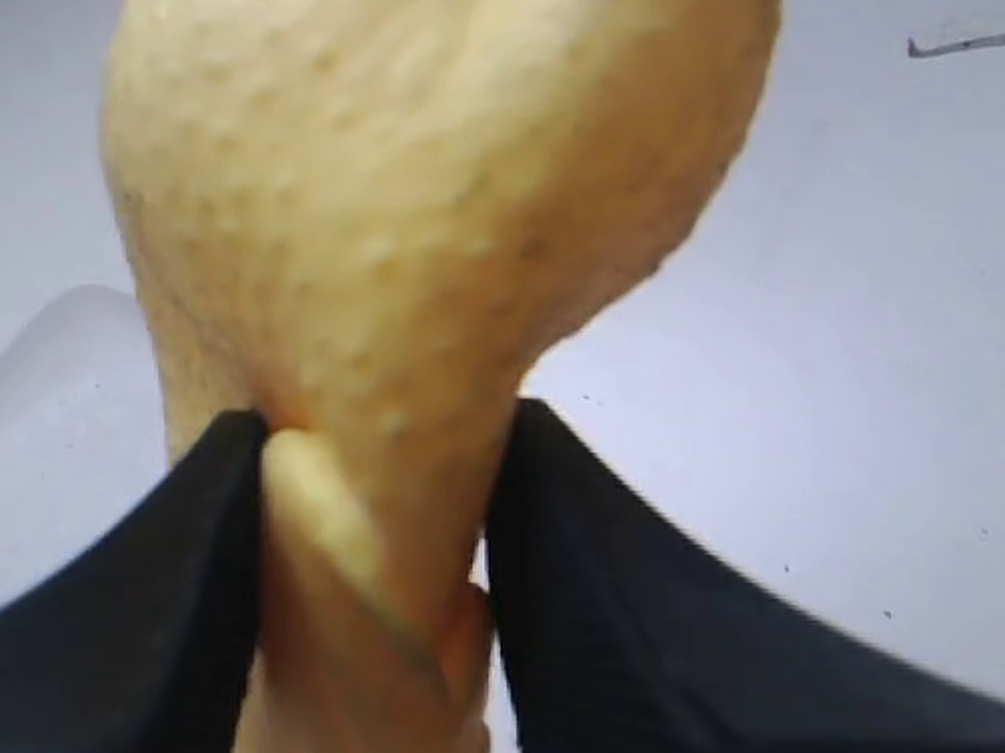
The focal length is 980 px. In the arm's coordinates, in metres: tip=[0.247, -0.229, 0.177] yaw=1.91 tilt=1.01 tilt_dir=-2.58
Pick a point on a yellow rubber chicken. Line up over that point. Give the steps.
Yellow rubber chicken: pixel (417, 219)
Going straight down, the gripper lands at: (385, 516)
Error right in the image ≈ 0.018 m
Error up in the image ≈ 0.007 m
Image right, in the arm's axes = (cos(yaw), sin(yaw)) = (cos(1.91), sin(1.91)) = (-0.333, 0.943)
Image up, in the arm's axes = (-sin(yaw), cos(yaw)) = (-0.943, -0.333)
Move = error right × image right + error up × image up = 0.018 × (-0.333, 0.943) + 0.007 × (-0.943, -0.333) = (-0.013, 0.015) m
Goal = tip + move = (0.247, -0.229) + (-0.013, 0.015) = (0.234, -0.214) m
Length of the move = √((-0.013)² + 0.015²) = 0.01985 m
Lined up already (within 0.02 m)? 0.01985 < 0.02, so yes
